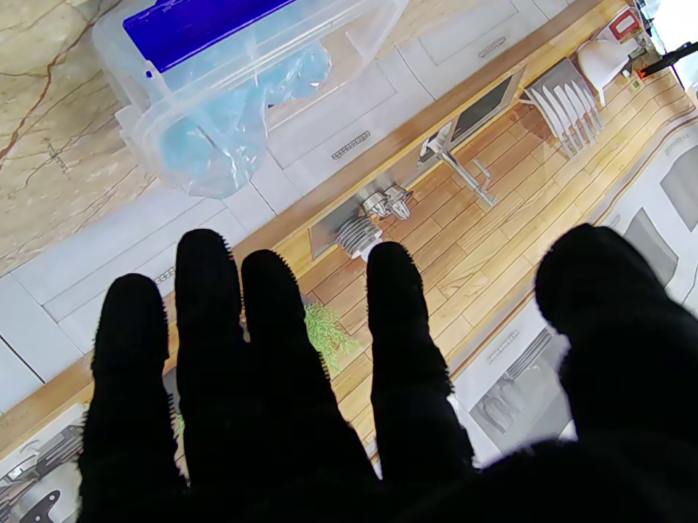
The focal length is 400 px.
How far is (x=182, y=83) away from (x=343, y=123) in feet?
1.548

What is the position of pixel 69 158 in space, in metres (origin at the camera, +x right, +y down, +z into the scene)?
(-0.222, -0.082, 0.296)

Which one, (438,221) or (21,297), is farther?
(438,221)

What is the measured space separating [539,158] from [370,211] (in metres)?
0.372

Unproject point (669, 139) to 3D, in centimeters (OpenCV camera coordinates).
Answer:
(67.7, -26.1, 89.3)

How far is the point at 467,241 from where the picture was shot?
0.695 metres

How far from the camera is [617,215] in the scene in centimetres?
82.1

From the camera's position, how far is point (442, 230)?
682 millimetres

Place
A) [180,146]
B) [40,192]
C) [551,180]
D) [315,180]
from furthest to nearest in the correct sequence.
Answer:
1. [551,180]
2. [315,180]
3. [40,192]
4. [180,146]

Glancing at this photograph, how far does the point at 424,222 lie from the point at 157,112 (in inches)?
20.92

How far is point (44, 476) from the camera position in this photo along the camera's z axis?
42.4 centimetres

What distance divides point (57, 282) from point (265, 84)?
1.254 feet

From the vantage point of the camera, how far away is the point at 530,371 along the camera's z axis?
2.118 ft

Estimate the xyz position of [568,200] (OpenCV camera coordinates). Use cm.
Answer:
(41.4, -11.7, 78.8)

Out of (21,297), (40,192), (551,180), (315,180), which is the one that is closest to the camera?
(40,192)

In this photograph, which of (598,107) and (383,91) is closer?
(383,91)

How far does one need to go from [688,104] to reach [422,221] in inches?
28.23

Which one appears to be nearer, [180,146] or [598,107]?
[180,146]

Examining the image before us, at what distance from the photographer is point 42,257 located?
44.6cm

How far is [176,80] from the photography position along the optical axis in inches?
7.66

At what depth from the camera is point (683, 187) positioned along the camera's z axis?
0.888 meters

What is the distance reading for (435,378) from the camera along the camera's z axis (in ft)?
0.355

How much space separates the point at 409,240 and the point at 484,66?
15.57 inches
